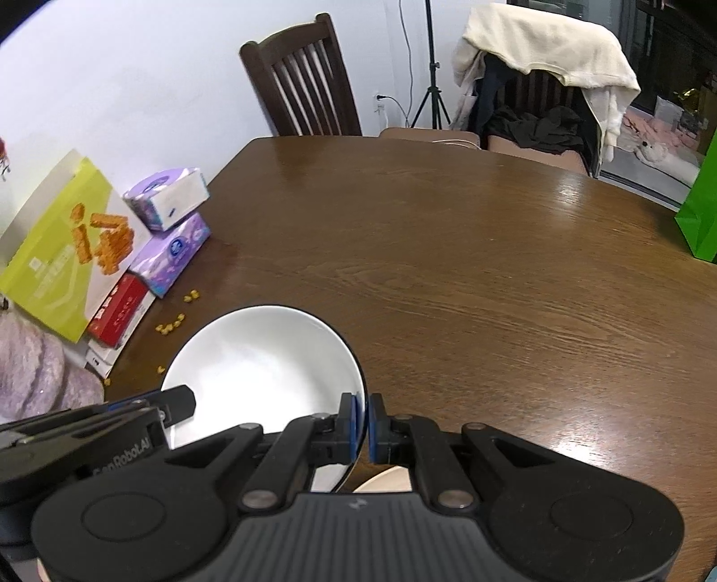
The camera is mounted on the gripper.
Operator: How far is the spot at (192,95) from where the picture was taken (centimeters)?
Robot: About 48.7 cm
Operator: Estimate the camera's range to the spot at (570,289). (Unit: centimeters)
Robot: About 36.6 cm
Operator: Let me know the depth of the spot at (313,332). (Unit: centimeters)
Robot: About 16.6 cm
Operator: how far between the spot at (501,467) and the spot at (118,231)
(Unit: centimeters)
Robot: About 52.0 cm
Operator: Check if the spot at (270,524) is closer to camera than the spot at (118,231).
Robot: Yes
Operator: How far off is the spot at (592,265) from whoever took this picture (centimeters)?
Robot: About 38.0 cm
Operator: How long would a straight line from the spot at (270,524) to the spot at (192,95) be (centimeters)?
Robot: About 72.8 cm
